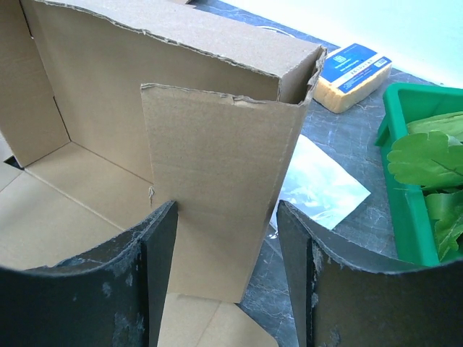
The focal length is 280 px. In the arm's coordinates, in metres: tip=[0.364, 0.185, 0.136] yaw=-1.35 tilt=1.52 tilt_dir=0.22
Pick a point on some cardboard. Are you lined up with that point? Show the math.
Cardboard: at (77, 58)
Where the gripper would land, going straight down: (225, 208)
Offset right in the picture ~ -0.124 m
Offset up in the picture ~ 0.144 m
Picture right, in the arm's axes = (cos(yaw), sin(yaw)) = (cos(-1.35), sin(-1.35)) = (0.219, -0.976)
Picture up, in the arm's axes = (-sin(yaw), cos(yaw)) = (0.976, 0.219)
Move = offset right * picture right + offset up * picture up = -0.124 * (0.219, -0.976) + 0.144 * (0.976, 0.219) = (0.113, 0.153) m
Goal = tip + move = (0.364, 0.185) + (0.113, 0.153) = (0.477, 0.338) m
Length of the move = sqrt(0.113**2 + 0.153**2) = 0.190 m
Lined up (within 0.02 m)? 0.190 >= 0.02, so no
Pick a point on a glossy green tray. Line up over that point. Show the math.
Glossy green tray: at (409, 103)
Where the gripper would land, going straight down: (225, 208)
Offset right in the picture ~ 0.203 m
Offset up in the picture ~ 0.169 m
Picture right, in the arm's axes = (cos(yaw), sin(yaw)) = (cos(-1.35), sin(-1.35)) = (0.219, -0.976)
Picture up, in the arm's axes = (-sin(yaw), cos(yaw)) = (0.976, 0.219)
Move = offset right * picture right + offset up * picture up = 0.203 * (0.219, -0.976) + 0.169 * (0.976, 0.219) = (0.209, -0.161) m
Goal = tip + move = (0.364, 0.185) + (0.209, -0.161) = (0.573, 0.024) m
Length of the move = sqrt(0.209**2 + (-0.161)**2) = 0.264 m
Lined up before the move (within 0.02 m)? 0.264 >= 0.02, so no
